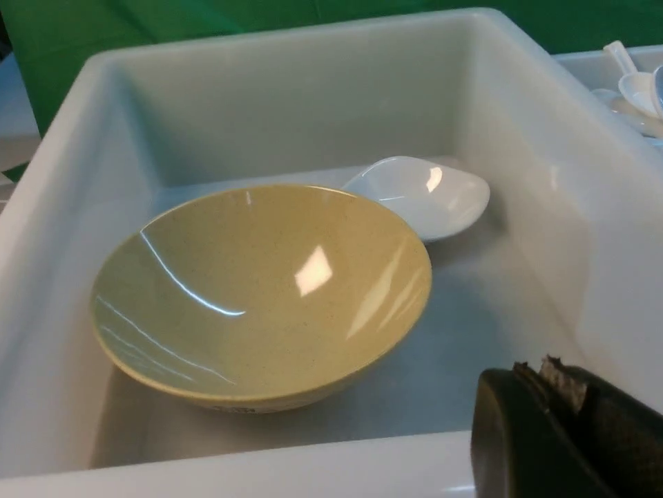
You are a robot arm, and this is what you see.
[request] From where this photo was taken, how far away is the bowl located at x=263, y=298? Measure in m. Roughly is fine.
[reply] 0.49 metres
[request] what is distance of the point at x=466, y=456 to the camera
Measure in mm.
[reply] 226 millimetres
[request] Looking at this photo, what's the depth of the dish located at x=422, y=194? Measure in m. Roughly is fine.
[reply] 0.61 metres
